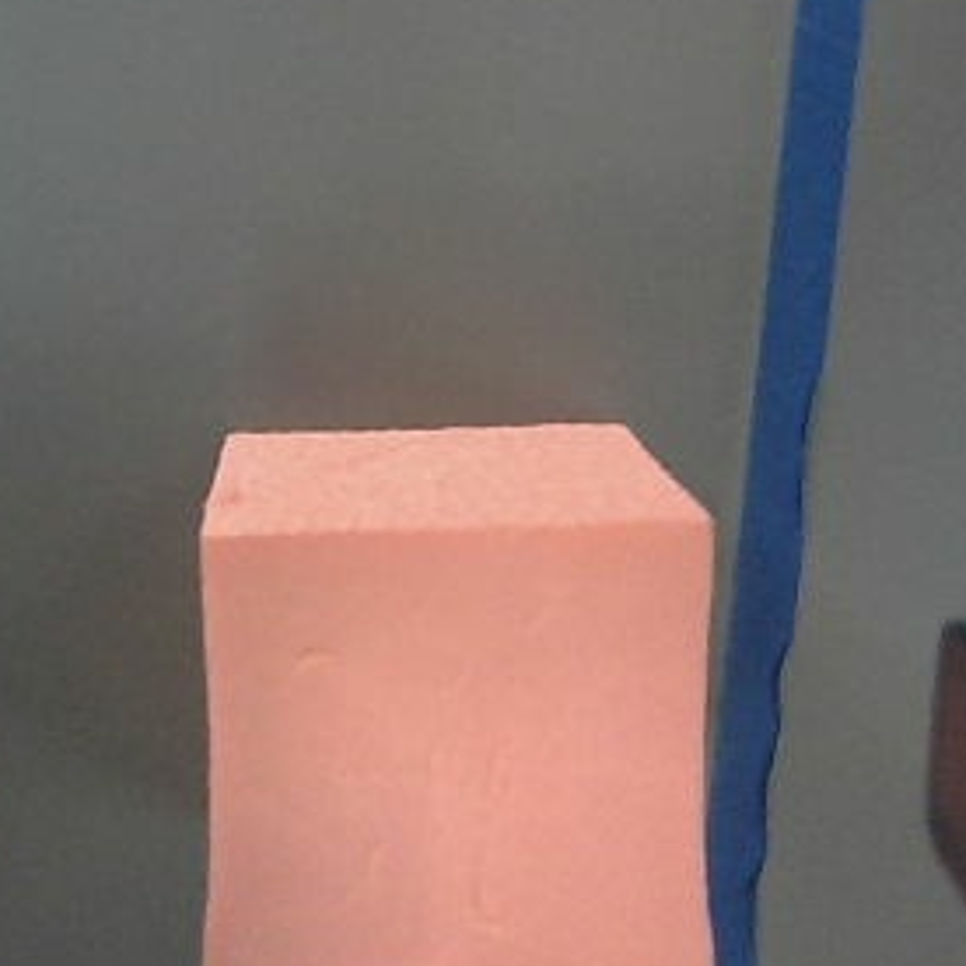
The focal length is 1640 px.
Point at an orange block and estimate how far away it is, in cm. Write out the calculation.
Pixel: (456, 617)
Opposite edges: (211, 742), (705, 742)
Size in pixels = 705 - 211 = 494 px
True size ≈ 5.7 cm
Distance from the camera = focal length · true size / size in pixels = 1640 · 5.7 / 494 = 18.9 cm
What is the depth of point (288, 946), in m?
0.189
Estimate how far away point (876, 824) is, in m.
0.250
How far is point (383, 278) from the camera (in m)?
0.243
